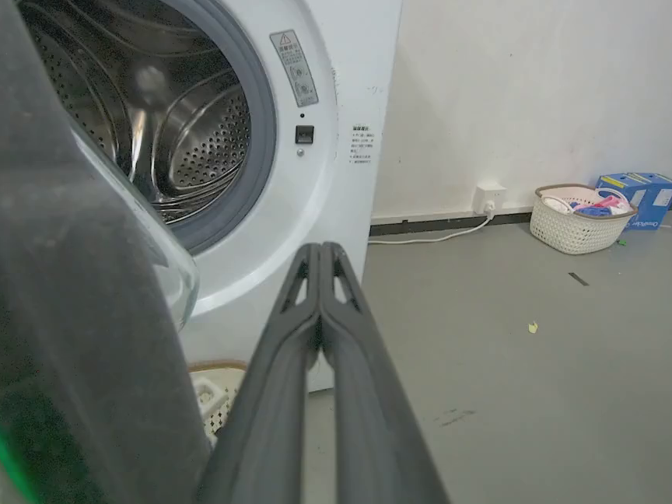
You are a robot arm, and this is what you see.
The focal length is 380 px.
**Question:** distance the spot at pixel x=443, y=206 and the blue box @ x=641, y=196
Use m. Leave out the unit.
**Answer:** 0.722

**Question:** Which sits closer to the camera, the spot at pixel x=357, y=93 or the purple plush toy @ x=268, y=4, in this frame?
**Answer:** No purple plush toy in this image

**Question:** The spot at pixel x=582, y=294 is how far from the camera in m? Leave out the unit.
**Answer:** 1.043

